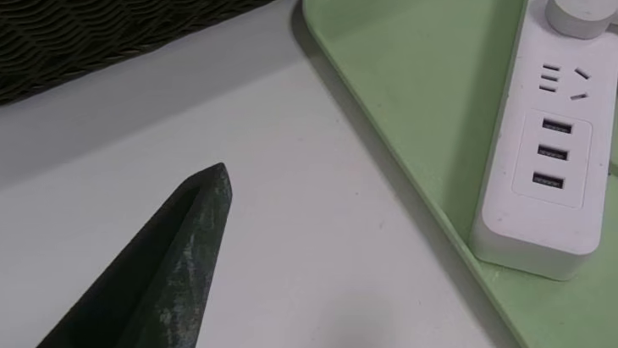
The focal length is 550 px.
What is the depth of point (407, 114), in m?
0.274
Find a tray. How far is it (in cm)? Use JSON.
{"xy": [413, 6], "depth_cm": 30.9}
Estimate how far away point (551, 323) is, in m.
0.227
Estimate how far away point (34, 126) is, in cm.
27.4
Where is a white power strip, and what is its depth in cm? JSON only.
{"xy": [542, 199], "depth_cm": 21.8}
